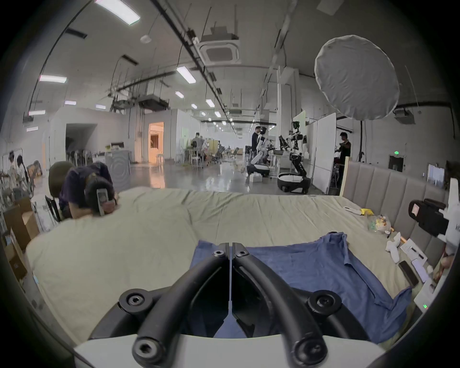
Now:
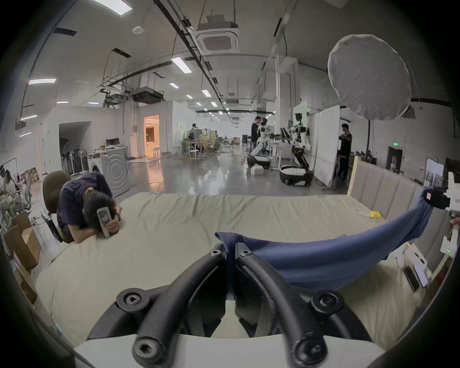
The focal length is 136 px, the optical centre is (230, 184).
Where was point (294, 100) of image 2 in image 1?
[294, 110]
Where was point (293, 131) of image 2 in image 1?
[291, 139]
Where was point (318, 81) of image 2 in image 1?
[318, 92]
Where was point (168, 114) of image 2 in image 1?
[173, 122]
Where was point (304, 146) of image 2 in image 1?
[301, 153]
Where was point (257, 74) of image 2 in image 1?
[259, 85]
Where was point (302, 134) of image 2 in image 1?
[299, 141]
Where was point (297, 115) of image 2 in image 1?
[294, 123]
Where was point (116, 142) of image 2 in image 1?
[121, 146]
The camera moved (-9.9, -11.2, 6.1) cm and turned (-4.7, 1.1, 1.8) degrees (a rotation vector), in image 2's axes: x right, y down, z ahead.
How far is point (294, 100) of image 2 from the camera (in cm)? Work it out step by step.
In image 1: (294, 110)
Lens distortion: too large to triangulate
Depth ≈ 482.5 cm
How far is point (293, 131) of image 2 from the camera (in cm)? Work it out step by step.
In image 1: (291, 139)
Lens distortion: too large to triangulate
Depth ≈ 246.6 cm
